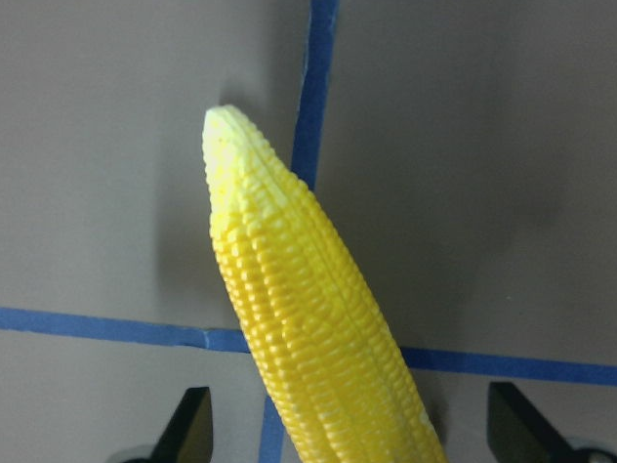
Depth estimate for the spot at 311,352, please. No need to be exact. Tell me briefly.
Answer:
From the lens, the spot at 311,352 is about 15cm away.
I need to know which of the spot at 439,38 and the spot at 223,437 is farther from the camera. Answer in a sentence.
Answer:
Comparing the spot at 223,437 and the spot at 439,38, the more distant object is the spot at 223,437.
Of the two, the spot at 303,228 and the spot at 427,268, which is closest to the camera? Answer in a sentence.
Answer:
From the camera's viewpoint, the closer of the spot at 303,228 and the spot at 427,268 is the spot at 303,228.
Checking: how far is the corn at 309,308 from my camera right now? No need to be exact. Answer in a sentence.
Answer:
The distance from the camera to the corn at 309,308 is 15cm.
